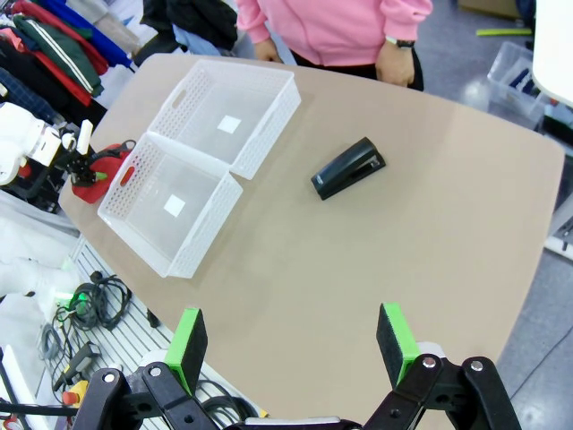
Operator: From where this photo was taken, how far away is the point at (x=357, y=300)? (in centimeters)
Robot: roughly 45.2 cm
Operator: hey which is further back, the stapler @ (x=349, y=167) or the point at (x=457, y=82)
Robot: the point at (x=457, y=82)
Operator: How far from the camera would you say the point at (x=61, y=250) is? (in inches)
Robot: roughly 71.4 in
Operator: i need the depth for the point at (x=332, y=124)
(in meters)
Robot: roughly 0.570 m
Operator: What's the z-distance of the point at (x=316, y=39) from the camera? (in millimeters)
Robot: roughly 660 mm
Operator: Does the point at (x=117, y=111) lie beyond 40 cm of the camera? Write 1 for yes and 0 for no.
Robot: 1
